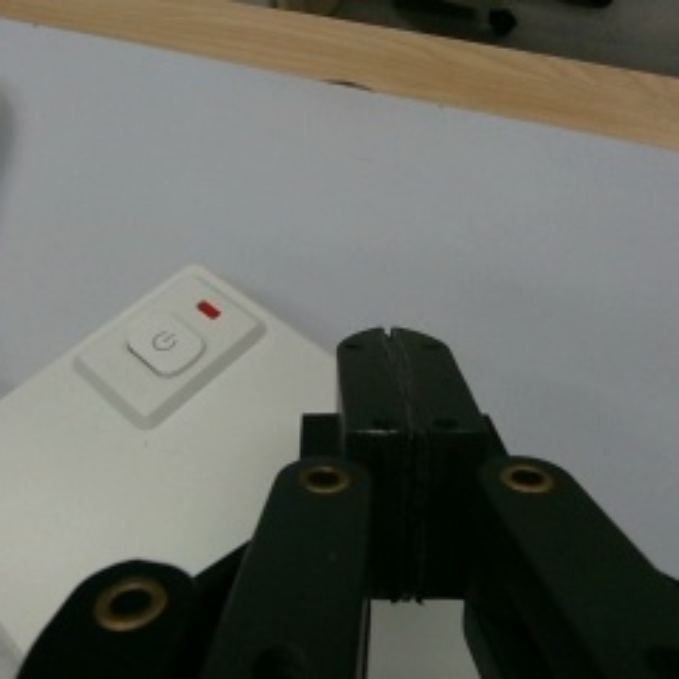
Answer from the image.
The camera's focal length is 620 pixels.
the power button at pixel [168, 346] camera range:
14.4cm
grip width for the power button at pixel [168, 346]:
1.3cm
